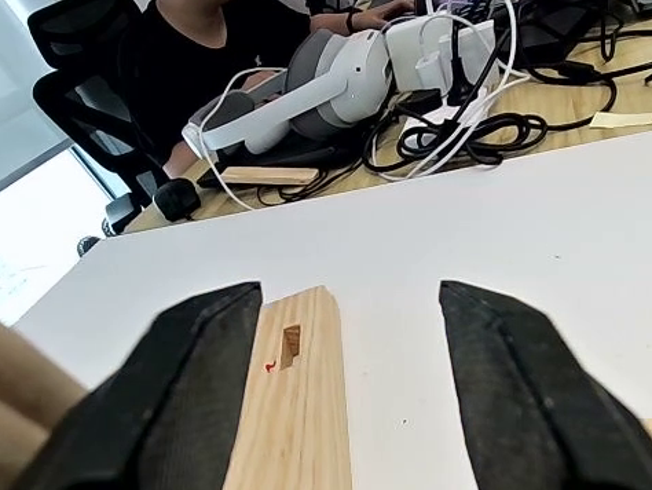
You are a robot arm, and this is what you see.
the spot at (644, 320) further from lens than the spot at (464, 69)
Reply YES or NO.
NO

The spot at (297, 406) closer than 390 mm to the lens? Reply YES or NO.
YES

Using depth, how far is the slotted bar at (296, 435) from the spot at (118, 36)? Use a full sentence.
The Euclidean distance from the slotted bar at (296, 435) to the spot at (118, 36) measures 1485 mm.

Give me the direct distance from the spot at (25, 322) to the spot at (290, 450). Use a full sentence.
distance from the spot at (25, 322) to the spot at (290, 450) is roughly 474 mm

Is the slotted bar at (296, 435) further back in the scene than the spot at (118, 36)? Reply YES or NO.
NO

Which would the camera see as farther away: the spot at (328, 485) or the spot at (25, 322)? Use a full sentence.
In terms of distance to the camera, between the spot at (328, 485) and the spot at (25, 322) the larger belongs to the spot at (25, 322).

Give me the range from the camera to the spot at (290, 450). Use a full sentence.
The camera sees the spot at (290, 450) at a depth of 204 mm.

